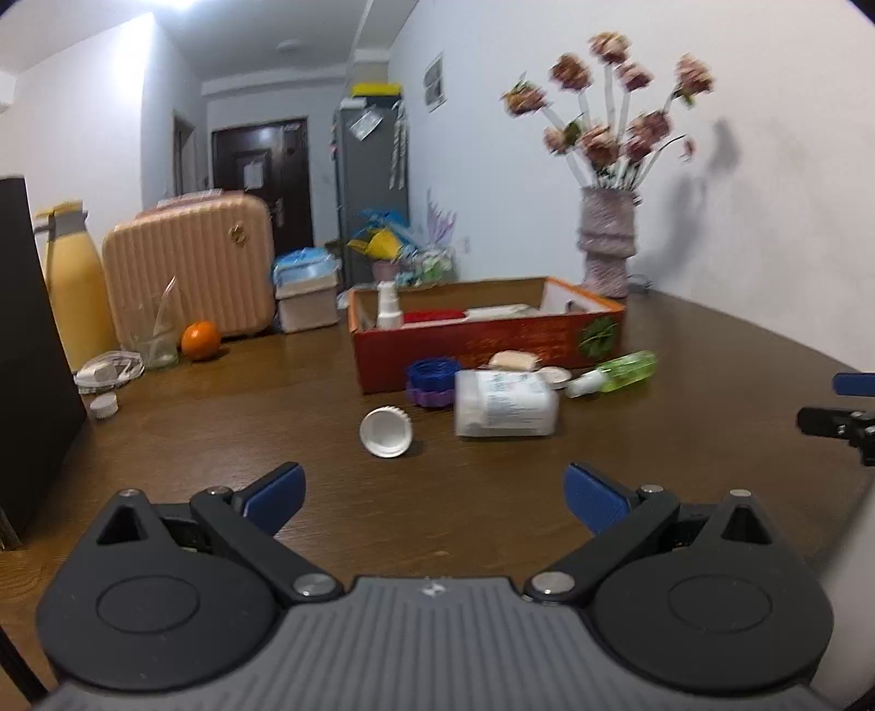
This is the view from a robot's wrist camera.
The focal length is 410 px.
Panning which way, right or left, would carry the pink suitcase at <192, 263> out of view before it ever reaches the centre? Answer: right
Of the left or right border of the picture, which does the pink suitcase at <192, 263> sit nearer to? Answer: left
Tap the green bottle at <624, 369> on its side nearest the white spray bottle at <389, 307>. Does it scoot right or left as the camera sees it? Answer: right
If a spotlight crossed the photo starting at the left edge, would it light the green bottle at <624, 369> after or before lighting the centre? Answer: after
